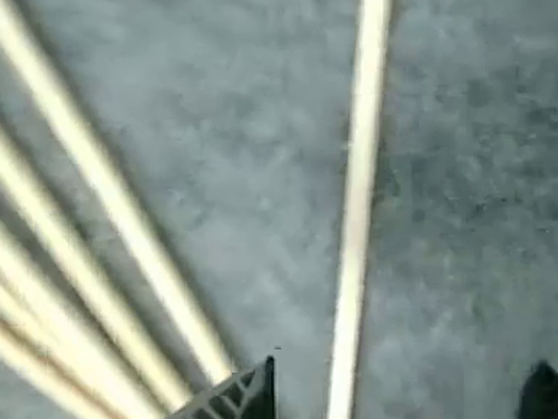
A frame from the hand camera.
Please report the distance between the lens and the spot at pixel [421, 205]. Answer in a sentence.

The range from the camera to the spot at pixel [421, 205] is 164 mm.

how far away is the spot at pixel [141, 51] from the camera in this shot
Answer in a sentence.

The spot at pixel [141, 51] has a depth from the camera of 158 mm.

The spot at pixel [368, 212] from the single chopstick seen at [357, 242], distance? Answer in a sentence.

The single chopstick seen at [357, 242] lies at a distance from the spot at pixel [368, 212] of about 8 mm.

